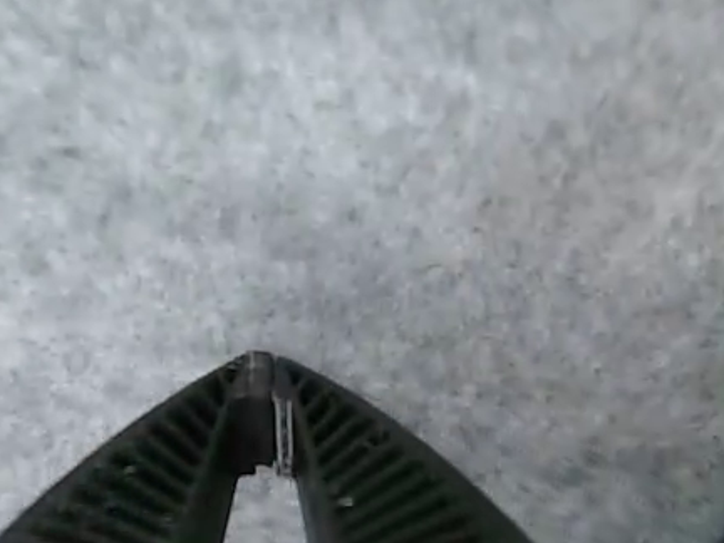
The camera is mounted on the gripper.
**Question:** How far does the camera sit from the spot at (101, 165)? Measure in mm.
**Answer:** 115 millimetres.

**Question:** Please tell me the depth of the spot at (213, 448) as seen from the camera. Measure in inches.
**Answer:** 4.1 inches.

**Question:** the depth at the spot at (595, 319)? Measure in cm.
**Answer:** 13.1 centimetres.

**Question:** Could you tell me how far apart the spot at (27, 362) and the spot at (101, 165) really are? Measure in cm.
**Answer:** 3.4 centimetres.

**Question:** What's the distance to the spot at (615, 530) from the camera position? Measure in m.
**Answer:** 0.140 metres.

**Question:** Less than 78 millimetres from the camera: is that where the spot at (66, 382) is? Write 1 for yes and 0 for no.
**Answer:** 0

